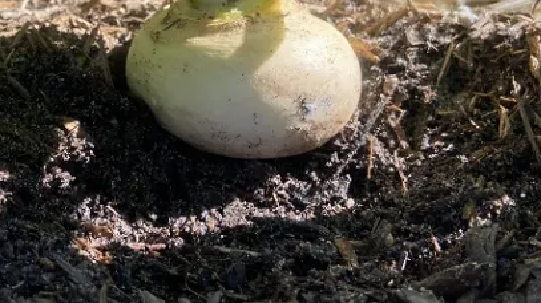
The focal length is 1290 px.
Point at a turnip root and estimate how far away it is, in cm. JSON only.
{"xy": [246, 79], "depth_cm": 30.0}
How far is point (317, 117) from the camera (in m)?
0.30
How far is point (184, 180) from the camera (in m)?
0.31
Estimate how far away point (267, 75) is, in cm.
30.0
